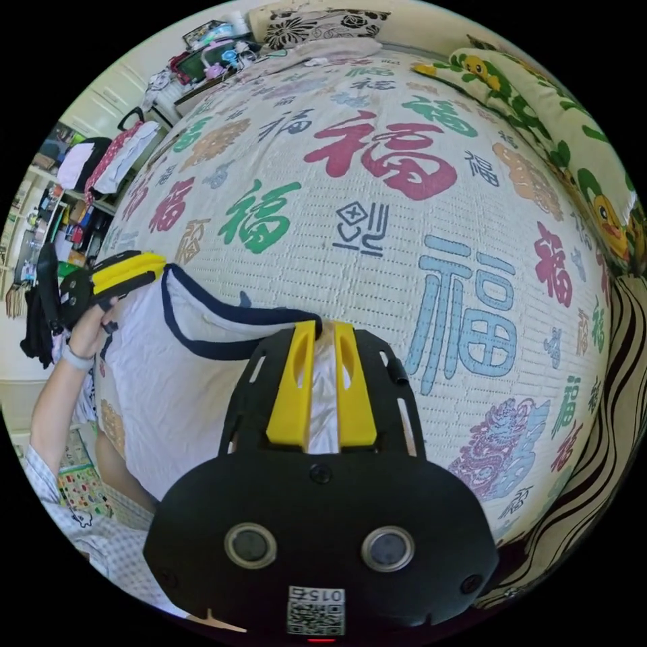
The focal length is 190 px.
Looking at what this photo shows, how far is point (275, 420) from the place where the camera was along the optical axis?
2.53 inches

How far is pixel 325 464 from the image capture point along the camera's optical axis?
4.7cm

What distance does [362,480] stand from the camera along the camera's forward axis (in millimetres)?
43

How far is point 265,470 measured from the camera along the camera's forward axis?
44 mm

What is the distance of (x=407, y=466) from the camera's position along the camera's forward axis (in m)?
0.045

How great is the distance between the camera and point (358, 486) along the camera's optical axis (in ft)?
0.135

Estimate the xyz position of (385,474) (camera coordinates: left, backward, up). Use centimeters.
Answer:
(-1.8, -4.3, -4.2)

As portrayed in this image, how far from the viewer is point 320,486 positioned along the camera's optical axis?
0.041 m

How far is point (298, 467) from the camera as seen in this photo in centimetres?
4.6

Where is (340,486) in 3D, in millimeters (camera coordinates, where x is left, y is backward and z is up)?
(-4, -41, -43)

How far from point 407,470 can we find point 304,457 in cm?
3.1

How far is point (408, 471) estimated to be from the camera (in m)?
0.043

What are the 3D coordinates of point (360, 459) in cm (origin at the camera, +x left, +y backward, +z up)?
(-1.1, -4.8, -3.9)
